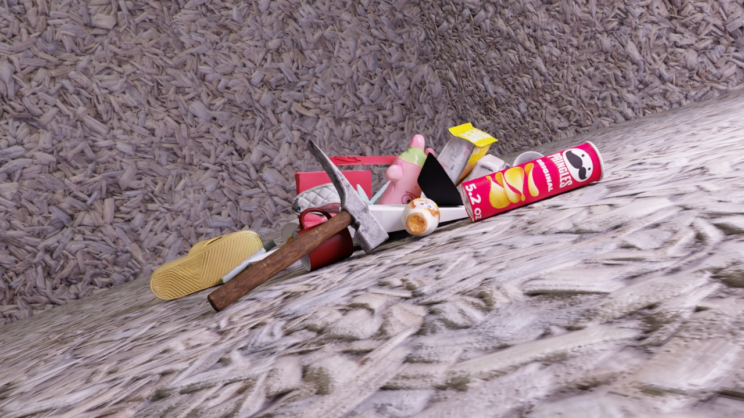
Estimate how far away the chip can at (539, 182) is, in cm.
87.8
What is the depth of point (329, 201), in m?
1.500
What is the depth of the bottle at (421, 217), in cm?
89.2
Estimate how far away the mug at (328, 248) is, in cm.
93.1
